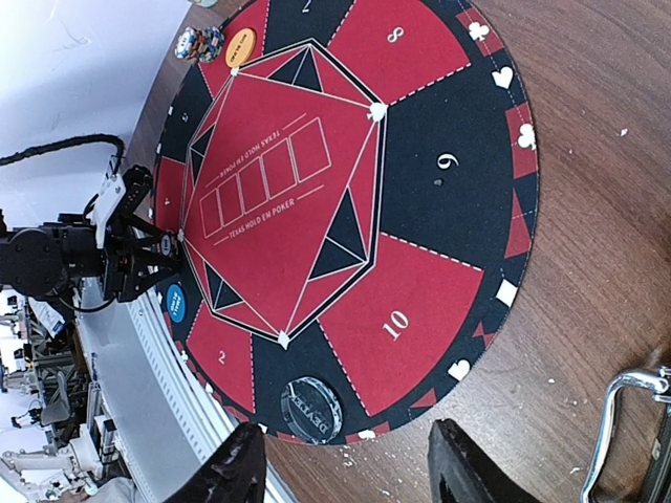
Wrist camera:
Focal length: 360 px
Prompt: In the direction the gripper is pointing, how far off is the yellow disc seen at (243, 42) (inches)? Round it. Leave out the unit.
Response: 13

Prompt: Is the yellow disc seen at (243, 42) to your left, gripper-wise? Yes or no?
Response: yes

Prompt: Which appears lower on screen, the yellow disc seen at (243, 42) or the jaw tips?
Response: the jaw tips

